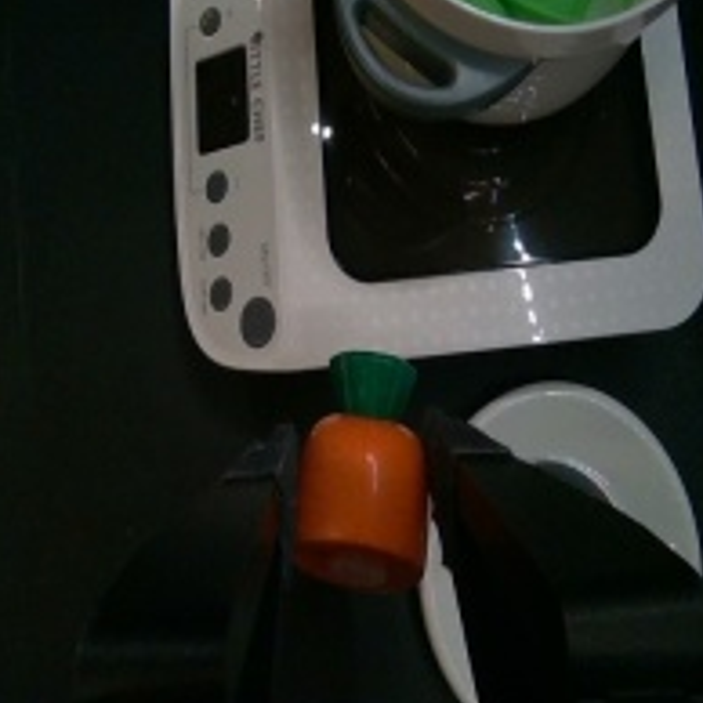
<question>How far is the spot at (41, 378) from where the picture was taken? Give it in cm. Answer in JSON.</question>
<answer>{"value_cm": 21.7}</answer>
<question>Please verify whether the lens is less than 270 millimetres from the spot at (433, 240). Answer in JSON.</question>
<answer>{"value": true}</answer>
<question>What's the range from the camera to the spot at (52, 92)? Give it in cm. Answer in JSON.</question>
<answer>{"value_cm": 23.6}</answer>
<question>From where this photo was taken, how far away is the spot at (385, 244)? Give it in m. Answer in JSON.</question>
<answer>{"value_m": 0.209}</answer>
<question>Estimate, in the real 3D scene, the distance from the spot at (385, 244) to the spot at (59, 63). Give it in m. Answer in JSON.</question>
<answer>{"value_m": 0.153}</answer>
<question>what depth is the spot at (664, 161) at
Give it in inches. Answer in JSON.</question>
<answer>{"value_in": 8.2}</answer>
